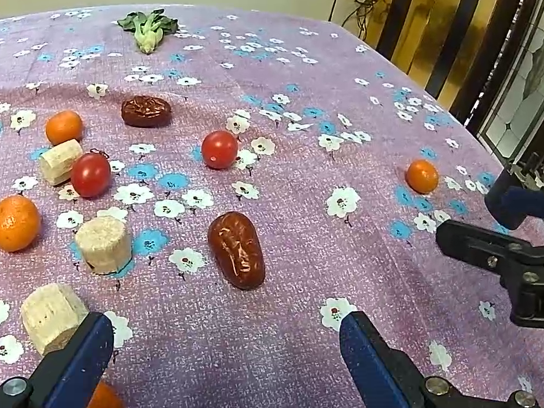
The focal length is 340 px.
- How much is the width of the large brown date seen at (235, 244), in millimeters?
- A gripper closing on the large brown date seen at (235, 244) needs an opening of about 27 millimeters.
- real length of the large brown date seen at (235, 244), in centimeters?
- Based on the photo, the length of the large brown date seen at (235, 244) is estimated at 4.6 centimeters.
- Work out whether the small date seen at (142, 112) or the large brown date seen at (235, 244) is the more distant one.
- Of the small date seen at (142, 112) and the large brown date seen at (235, 244), the one with the larger depth is the small date.
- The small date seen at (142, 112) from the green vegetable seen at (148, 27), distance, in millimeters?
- A string stretched from the small date seen at (142, 112) to the green vegetable seen at (148, 27) would measure 260 millimeters.
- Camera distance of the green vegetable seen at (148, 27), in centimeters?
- In this image, the depth of the green vegetable seen at (148, 27) is roughly 44.5 centimeters.
